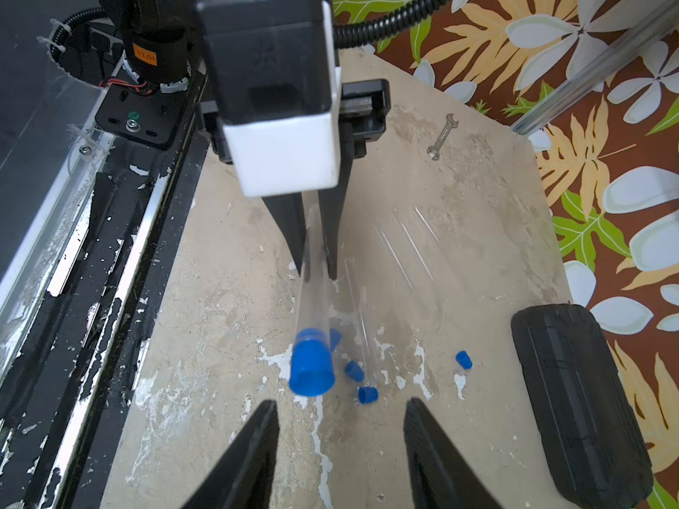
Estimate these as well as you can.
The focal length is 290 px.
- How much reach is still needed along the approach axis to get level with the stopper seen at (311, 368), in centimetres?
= 0.8
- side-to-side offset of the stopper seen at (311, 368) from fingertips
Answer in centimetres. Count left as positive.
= 1.0
